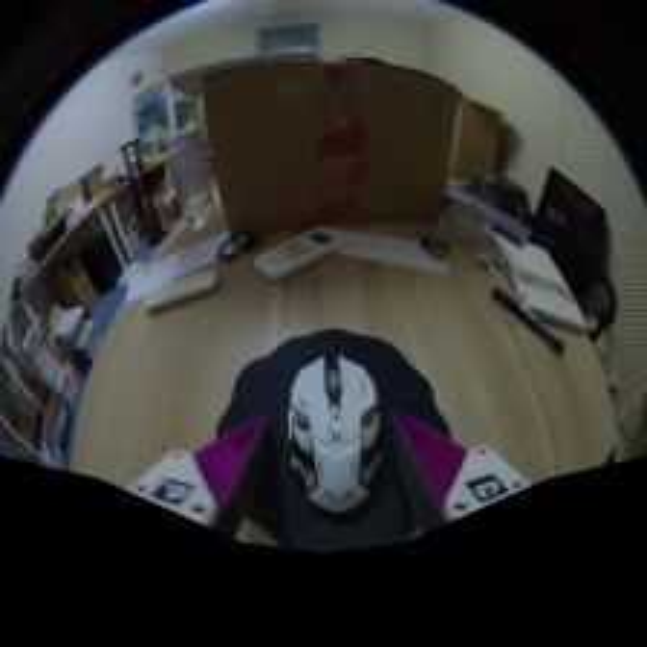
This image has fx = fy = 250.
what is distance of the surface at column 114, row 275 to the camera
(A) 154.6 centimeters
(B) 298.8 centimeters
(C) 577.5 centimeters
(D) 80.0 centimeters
(A) 154.6 centimeters
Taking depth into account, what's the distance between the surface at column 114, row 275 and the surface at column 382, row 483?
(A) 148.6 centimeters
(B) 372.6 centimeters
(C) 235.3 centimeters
(C) 235.3 centimeters
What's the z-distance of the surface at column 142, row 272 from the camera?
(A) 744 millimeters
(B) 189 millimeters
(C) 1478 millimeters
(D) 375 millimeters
(D) 375 millimeters
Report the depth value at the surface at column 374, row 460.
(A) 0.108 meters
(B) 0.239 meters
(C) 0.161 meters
(C) 0.161 meters
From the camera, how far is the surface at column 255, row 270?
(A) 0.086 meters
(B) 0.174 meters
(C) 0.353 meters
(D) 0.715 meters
(C) 0.353 meters
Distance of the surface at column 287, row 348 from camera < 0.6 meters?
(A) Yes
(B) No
(A) Yes
